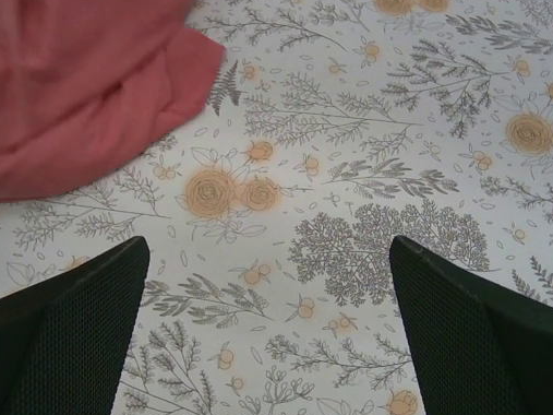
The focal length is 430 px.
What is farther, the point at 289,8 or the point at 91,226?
the point at 289,8

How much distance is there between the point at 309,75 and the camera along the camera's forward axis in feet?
1.271

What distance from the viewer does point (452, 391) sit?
100 mm

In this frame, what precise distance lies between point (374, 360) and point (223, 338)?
0.364 ft

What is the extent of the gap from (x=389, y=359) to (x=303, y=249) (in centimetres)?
10.1

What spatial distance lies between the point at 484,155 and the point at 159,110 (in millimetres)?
280

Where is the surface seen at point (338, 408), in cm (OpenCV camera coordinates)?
(4.3, 14.0, 30.3)

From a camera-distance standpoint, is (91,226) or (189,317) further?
(91,226)

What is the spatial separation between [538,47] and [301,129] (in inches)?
9.45

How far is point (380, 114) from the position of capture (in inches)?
14.75

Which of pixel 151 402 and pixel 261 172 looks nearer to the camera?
pixel 151 402

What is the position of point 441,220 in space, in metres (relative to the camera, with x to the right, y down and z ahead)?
(0.132, 0.010, 0.344)

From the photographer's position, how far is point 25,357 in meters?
0.077

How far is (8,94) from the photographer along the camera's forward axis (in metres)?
0.323

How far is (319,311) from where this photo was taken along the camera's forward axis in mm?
323

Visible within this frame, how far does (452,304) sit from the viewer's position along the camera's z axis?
100mm

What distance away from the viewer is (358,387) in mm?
307
